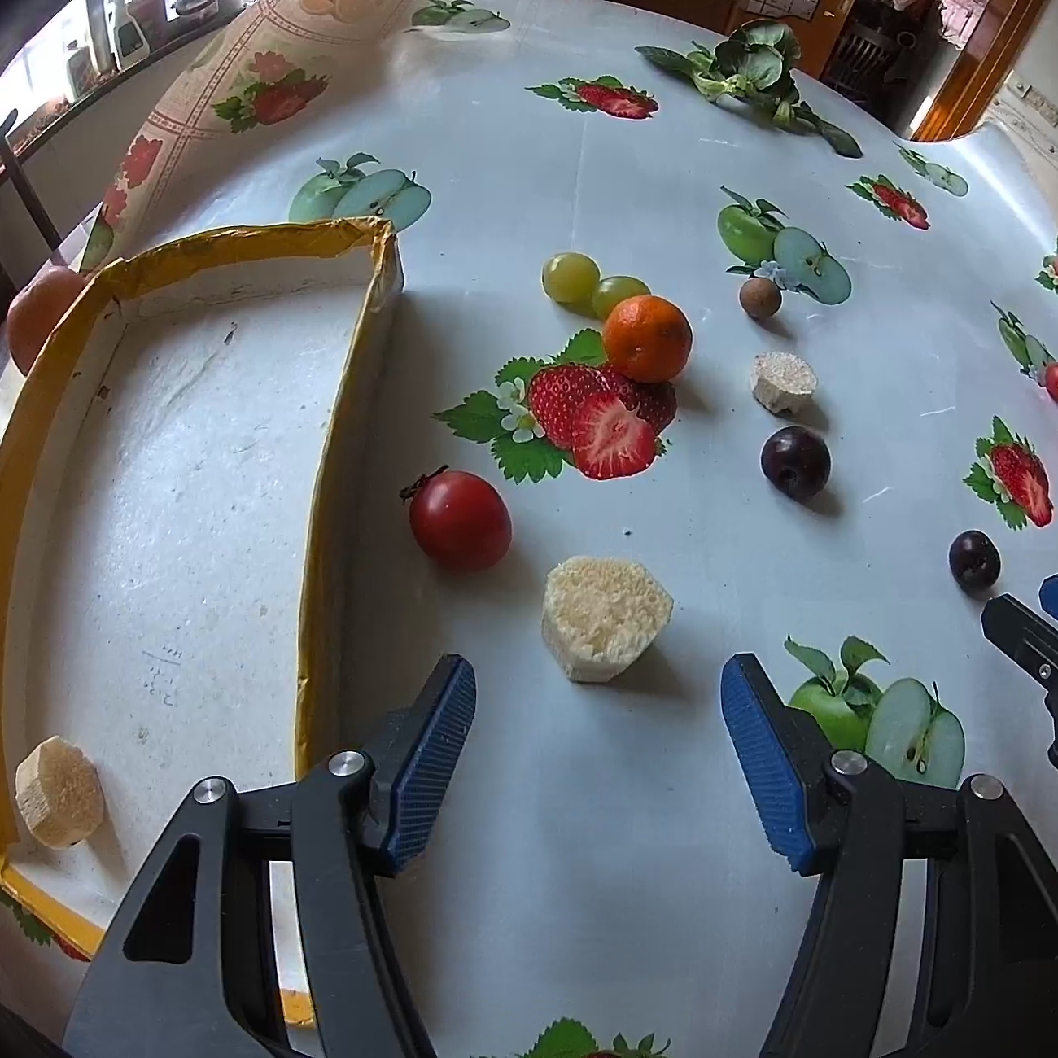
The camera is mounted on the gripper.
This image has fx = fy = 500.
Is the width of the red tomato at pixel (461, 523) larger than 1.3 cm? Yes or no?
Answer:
yes
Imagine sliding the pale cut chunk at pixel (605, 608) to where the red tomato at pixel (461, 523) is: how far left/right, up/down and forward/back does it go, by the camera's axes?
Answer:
left: 4 cm, up: 2 cm, forward: 1 cm
